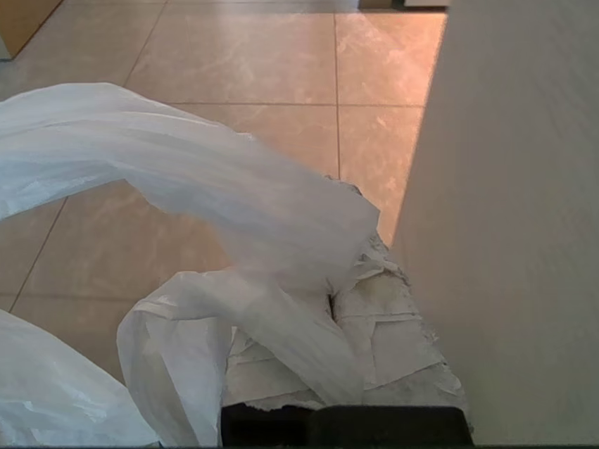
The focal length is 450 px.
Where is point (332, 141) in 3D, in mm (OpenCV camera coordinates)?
(79, -204, 1123)

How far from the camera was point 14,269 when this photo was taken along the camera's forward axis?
2.856ft

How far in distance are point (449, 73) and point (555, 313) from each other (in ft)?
0.839

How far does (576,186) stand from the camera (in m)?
0.220

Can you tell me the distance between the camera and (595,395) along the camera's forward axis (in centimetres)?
20.6

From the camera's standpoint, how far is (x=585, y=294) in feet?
0.702

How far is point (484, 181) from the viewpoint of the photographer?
1.093 ft

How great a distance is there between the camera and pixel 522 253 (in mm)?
275

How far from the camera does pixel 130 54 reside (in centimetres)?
140.3

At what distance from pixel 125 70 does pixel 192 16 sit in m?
0.378

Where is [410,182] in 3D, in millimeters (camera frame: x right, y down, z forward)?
(136, -52, 573)

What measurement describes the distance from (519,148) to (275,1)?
5.163ft

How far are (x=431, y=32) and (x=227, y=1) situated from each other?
0.738m

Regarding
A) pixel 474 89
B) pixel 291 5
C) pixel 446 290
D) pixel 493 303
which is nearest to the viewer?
pixel 493 303

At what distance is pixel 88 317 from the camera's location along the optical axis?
0.807 meters

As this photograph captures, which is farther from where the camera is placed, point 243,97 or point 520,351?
point 243,97

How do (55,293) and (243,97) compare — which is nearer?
(55,293)
